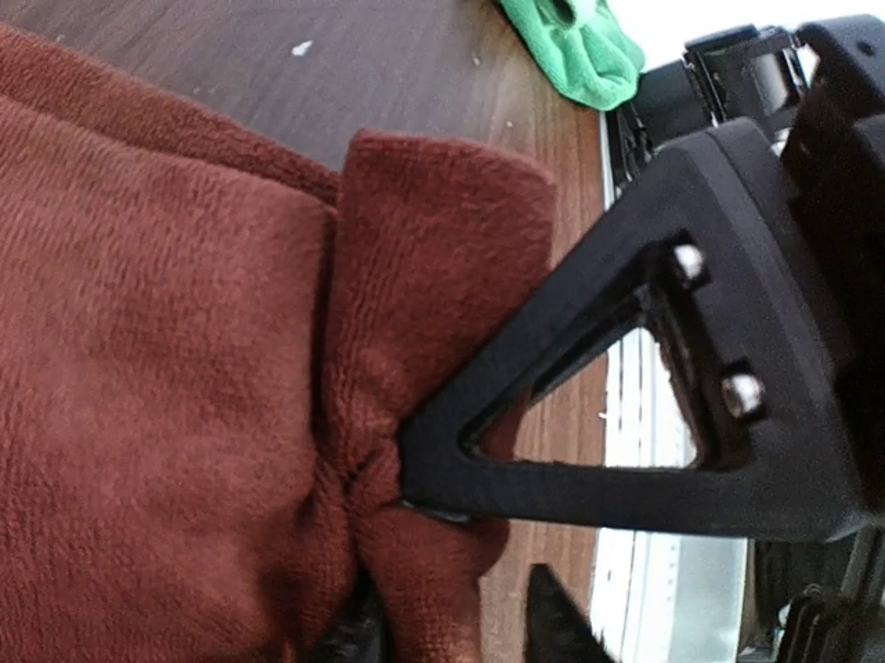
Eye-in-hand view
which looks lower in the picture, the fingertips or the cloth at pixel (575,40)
the fingertips

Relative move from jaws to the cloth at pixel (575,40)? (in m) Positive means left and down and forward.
-0.066, -0.154, 0.209

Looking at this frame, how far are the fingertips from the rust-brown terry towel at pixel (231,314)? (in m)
0.073

